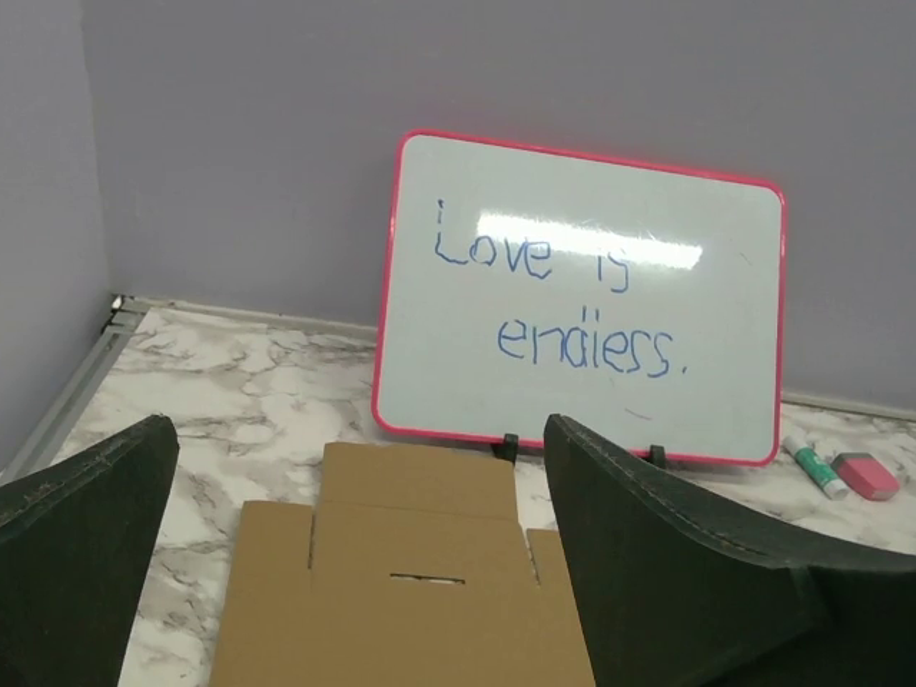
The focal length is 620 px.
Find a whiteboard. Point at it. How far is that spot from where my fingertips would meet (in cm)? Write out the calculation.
Where the fingertips would meet: at (357, 429), depth ≈ 14.9 cm
Whiteboard: at (581, 289), depth ≈ 61.6 cm
Ahead = object depth - fingertip depth = 61.6 - 14.9 = 46.7 cm
Right of the fingertips ≈ 20.0 cm
Down from the fingertips ≈ -7.9 cm
Straight-line distance = √(ahead² + right² + down²) = √(46.7² + 20.0² + (-7.9)²) = 51.4 cm
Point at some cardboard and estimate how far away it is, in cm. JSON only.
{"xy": [392, 590], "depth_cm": 46.7}
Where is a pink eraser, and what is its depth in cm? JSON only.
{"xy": [860, 471], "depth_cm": 65.9}
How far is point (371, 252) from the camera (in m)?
0.714
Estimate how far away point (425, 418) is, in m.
0.586
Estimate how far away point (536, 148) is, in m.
0.622
